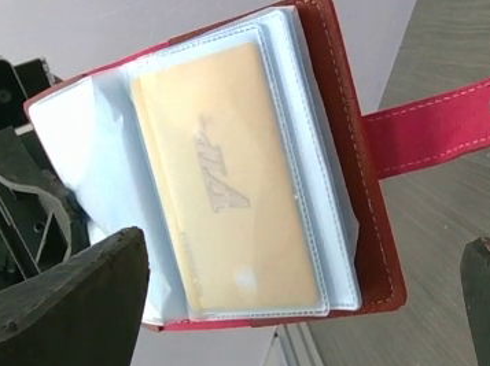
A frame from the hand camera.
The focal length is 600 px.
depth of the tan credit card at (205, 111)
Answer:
Approx. 18.7 centimeters
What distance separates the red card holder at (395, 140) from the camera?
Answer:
Approx. 18.1 centimeters
